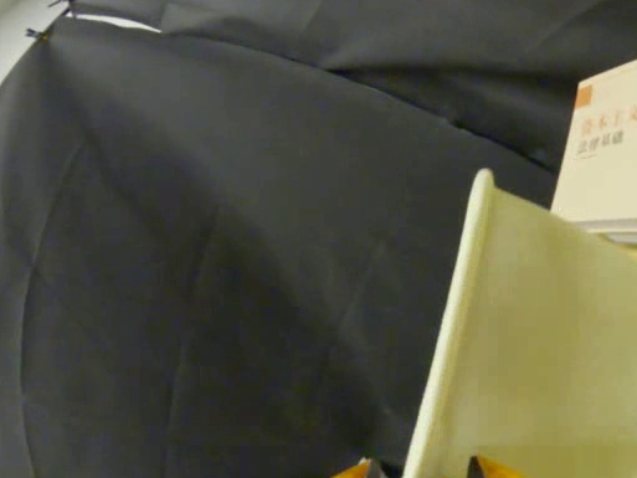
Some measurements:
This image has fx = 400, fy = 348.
Using depth, how far is the point at (205,457) from the point at (460,96)? Roughly is fine. Reply in plain English. Going straight from the point at (205,457) to the point at (460,96) covers 102 centimeters.
Can you tell if the point at (460,96) is more than 38 centimeters away from the camera? (yes/no) yes
What's the camera depth reading for the point at (404,104)? Roughly is fine. Reply in plain English. Looking through the camera, the point at (404,104) is about 80 centimeters away.
How far into the scene is the point at (589,214), counting from the camera? Roughly is fine. Reply in plain English. The point at (589,214) is at a depth of 38 centimeters.
Measure the straight-line distance from the point at (589,214) to the point at (404,104). Roughly is fine. Reply in plain English. The point at (589,214) and the point at (404,104) sit about 53 centimeters from each other.
How far is the point at (312,379) from me, looking through this camera? Roughly is fine. Reply in plain English. The camera depth at the point at (312,379) is 77 centimeters.
